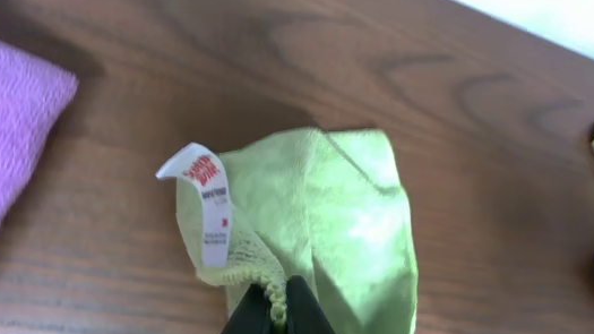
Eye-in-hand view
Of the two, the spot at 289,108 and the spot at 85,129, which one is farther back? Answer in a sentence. From the camera's viewpoint, the farther of the spot at 289,108 and the spot at 85,129 is the spot at 289,108.
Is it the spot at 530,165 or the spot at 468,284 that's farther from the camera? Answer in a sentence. Of the spot at 530,165 and the spot at 468,284, the one farther from the camera is the spot at 530,165.
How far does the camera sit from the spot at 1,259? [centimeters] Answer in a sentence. The distance between the camera and the spot at 1,259 comes out to 19 cm.
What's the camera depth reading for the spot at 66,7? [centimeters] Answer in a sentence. Judging by eye, the spot at 66,7 is 23 cm from the camera.
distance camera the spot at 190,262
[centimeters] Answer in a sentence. Judging by eye, the spot at 190,262 is 24 cm from the camera.
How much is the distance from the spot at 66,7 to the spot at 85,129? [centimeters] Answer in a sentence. As the crow flies, the spot at 66,7 to the spot at 85,129 is 8 cm.
